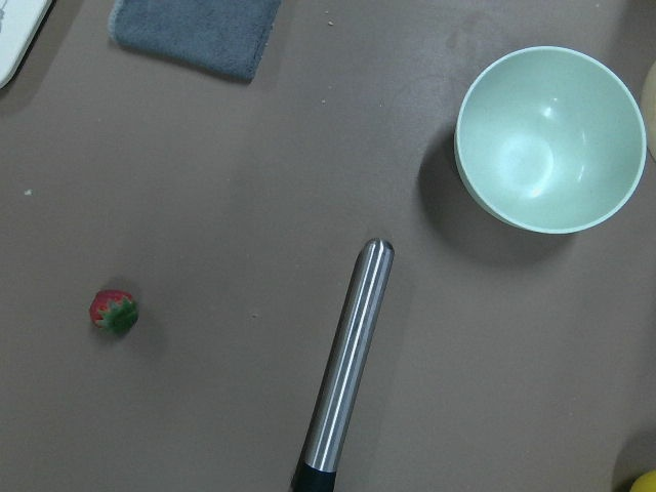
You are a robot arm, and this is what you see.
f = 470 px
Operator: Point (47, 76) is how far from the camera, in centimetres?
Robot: 38.4 centimetres.
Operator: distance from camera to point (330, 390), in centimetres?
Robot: 34.5 centimetres.
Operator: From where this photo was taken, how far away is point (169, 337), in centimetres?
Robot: 36.5 centimetres.
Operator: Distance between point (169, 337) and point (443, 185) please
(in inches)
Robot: 9.7 inches.
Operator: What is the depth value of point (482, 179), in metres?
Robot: 0.364 metres.
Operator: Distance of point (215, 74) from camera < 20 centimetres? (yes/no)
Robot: No.
